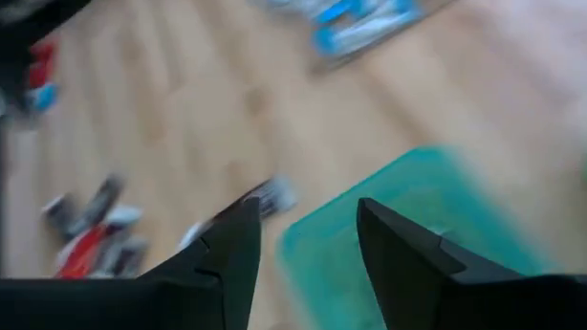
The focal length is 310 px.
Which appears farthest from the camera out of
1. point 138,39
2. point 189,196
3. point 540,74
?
point 138,39

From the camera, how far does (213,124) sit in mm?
337

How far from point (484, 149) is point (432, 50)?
0.102 meters

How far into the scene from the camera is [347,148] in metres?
0.278

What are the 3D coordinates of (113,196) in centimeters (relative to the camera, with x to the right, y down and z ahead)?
(-20.5, 3.6, 34.9)

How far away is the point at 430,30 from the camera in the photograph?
0.287 m

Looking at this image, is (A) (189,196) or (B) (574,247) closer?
(B) (574,247)

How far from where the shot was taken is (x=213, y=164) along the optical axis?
32.1 centimetres

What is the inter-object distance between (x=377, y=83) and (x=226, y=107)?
0.160 m

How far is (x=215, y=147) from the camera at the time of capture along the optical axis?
327 mm

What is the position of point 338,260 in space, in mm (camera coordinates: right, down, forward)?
(36, 77, 251)

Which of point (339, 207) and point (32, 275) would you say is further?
point (32, 275)

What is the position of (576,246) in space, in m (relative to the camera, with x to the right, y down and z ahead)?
(0.185, 0.053, 0.204)

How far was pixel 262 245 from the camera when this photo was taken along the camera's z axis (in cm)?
27.6

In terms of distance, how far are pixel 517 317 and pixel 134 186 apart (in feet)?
1.215

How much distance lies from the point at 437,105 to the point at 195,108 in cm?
25.1

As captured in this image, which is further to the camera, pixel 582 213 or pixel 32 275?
pixel 32 275

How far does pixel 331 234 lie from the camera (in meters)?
0.258

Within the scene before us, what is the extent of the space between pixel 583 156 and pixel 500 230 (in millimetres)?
77

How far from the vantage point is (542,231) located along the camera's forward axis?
213mm

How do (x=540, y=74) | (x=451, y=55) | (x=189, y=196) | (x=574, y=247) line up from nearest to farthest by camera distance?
(x=574, y=247), (x=540, y=74), (x=451, y=55), (x=189, y=196)

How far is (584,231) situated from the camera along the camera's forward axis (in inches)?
8.10
